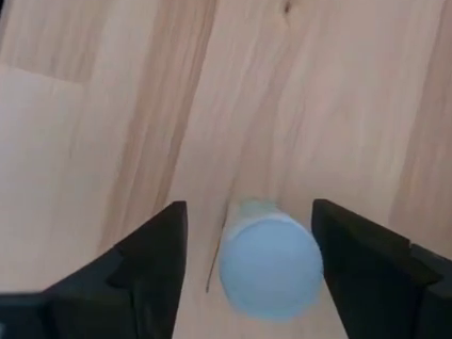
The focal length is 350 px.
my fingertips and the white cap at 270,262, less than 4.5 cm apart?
Yes.
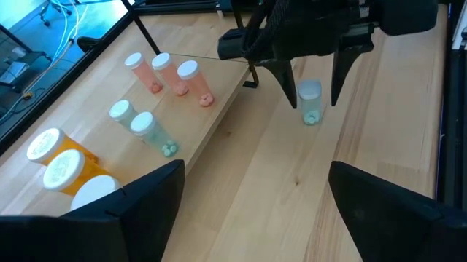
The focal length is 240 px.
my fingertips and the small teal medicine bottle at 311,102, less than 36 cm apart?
Yes.
